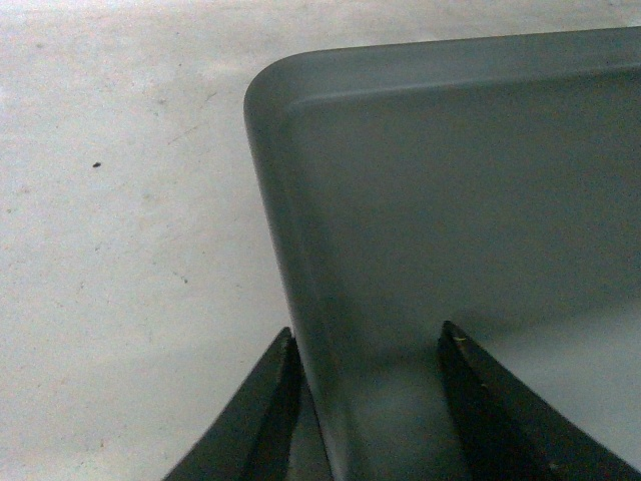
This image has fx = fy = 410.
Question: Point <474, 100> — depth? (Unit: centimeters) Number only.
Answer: 17.2

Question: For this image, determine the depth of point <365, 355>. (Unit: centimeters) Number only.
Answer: 10.0

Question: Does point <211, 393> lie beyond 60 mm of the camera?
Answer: yep

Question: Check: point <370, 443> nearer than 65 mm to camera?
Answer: nope

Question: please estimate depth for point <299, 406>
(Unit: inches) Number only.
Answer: 3.3

